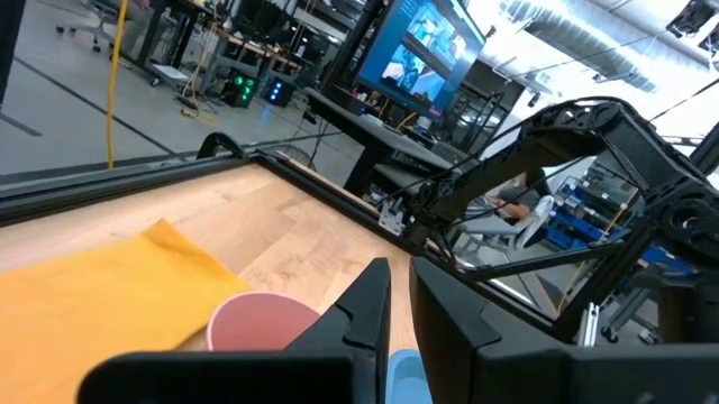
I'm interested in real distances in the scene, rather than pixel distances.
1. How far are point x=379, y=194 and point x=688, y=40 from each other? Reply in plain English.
The distance separating point x=379, y=194 and point x=688, y=40 is roughly 4.60m.
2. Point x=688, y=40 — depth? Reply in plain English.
In camera coordinates, point x=688, y=40 has a depth of 3.75m.
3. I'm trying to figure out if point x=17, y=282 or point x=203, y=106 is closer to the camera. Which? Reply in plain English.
Depth-wise, of point x=17, y=282 and point x=203, y=106, the nearer is point x=17, y=282.
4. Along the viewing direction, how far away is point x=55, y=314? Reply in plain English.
The scene depth at point x=55, y=314 is 0.23m.
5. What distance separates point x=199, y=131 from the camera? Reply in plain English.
The z-distance from the camera to point x=199, y=131 is 2.98m.
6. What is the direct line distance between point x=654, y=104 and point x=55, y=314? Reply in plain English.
From point x=654, y=104 to point x=55, y=314 it is 5.32m.
